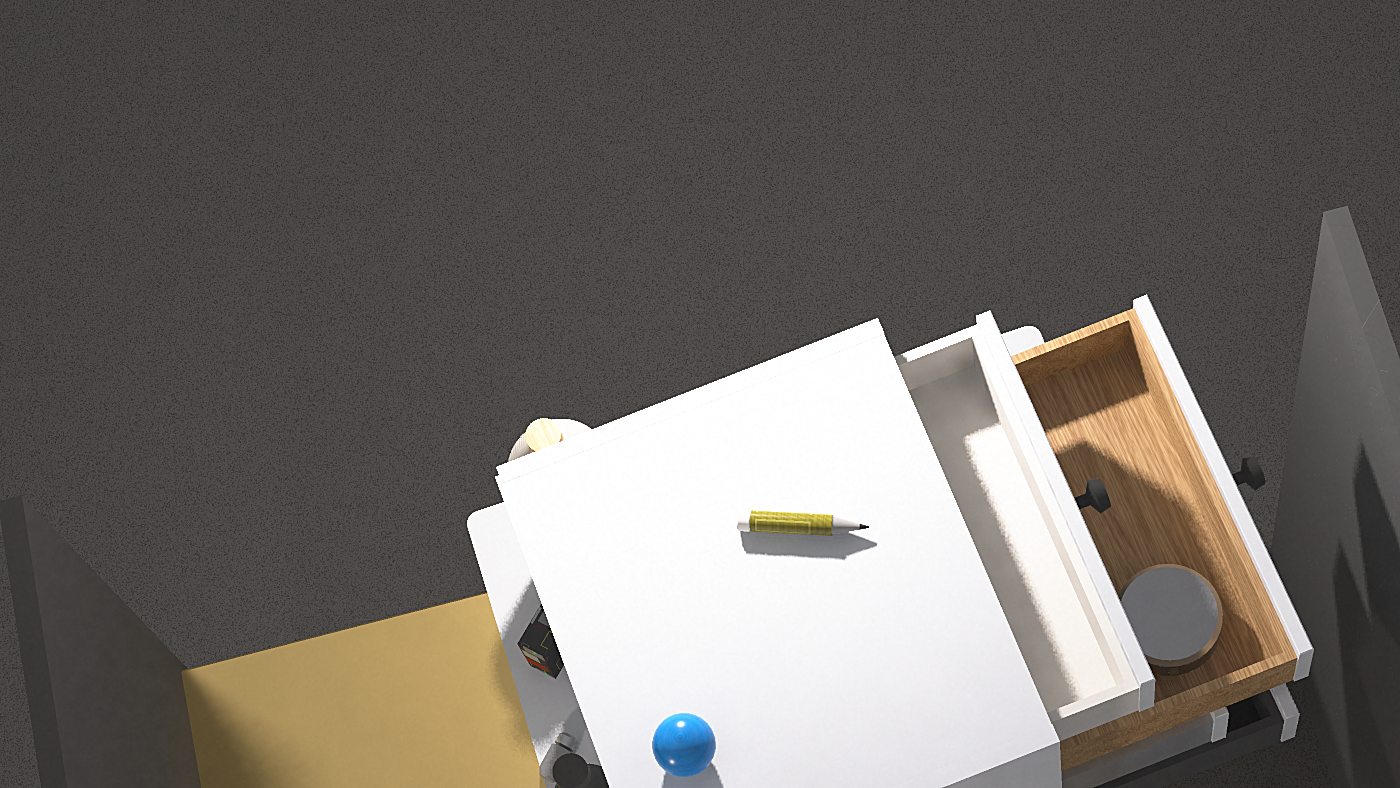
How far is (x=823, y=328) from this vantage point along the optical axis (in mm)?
3651

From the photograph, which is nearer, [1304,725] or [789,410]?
[789,410]

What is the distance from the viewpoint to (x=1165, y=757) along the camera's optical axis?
2596 millimetres

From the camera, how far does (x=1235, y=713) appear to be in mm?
2699

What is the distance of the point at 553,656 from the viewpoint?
285.7 cm

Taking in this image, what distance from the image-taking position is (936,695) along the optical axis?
235.6 cm

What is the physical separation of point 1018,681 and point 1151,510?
28.7 cm

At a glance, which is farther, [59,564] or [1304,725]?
[1304,725]

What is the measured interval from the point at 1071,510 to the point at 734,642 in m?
0.275

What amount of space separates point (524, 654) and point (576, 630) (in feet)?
1.534

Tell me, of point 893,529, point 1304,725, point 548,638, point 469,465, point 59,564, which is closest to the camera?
point 893,529

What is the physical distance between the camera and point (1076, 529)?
240.6 cm

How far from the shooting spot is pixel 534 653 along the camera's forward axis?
2836 mm

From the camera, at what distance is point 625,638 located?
2.400 meters

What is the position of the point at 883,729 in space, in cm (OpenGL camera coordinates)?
(13.6, -24.8, -235.1)

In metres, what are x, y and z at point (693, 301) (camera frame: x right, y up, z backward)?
(-0.008, 0.107, -3.682)

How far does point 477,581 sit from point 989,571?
1211 millimetres
